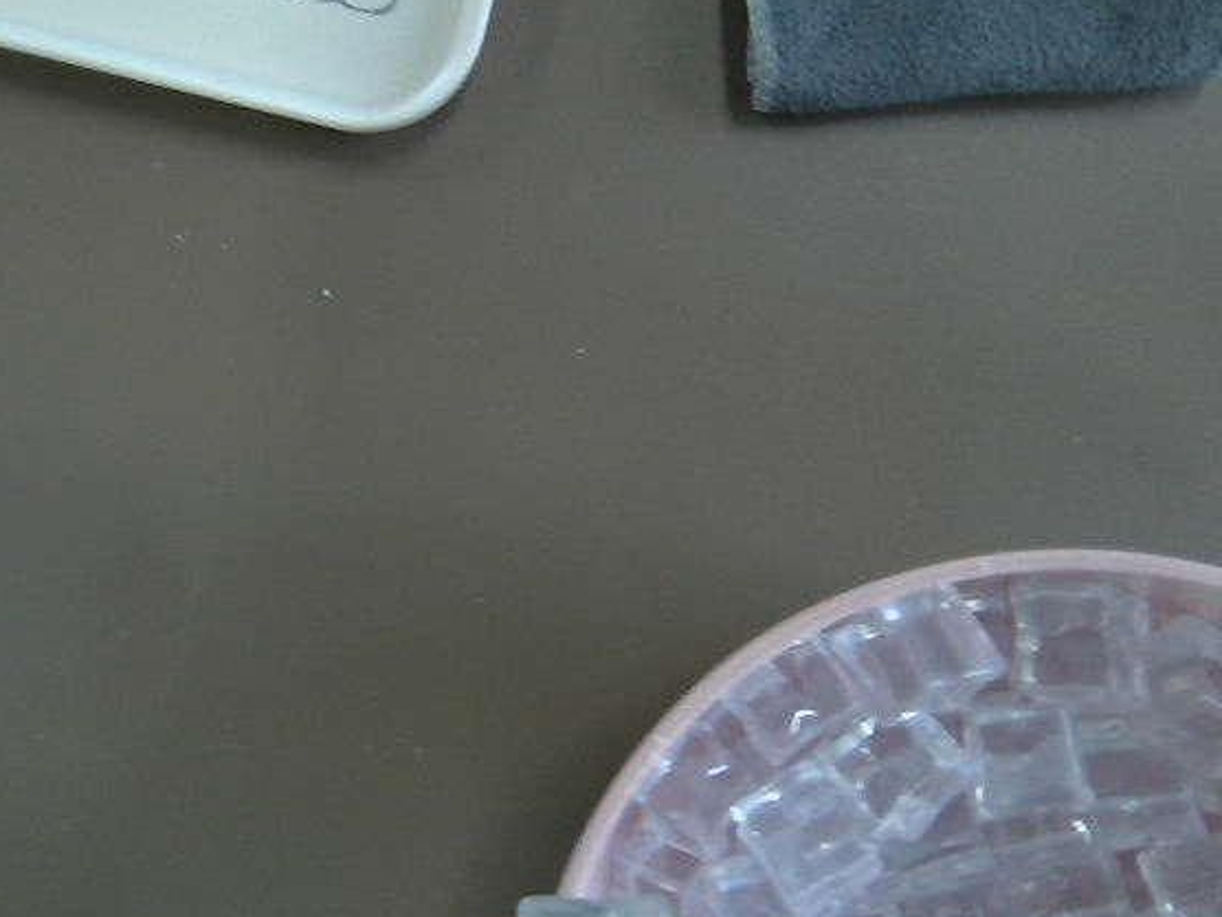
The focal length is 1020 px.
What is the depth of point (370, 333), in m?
0.293
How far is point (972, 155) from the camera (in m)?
0.277
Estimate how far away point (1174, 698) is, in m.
0.211
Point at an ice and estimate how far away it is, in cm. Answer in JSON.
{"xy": [917, 654], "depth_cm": 21.0}
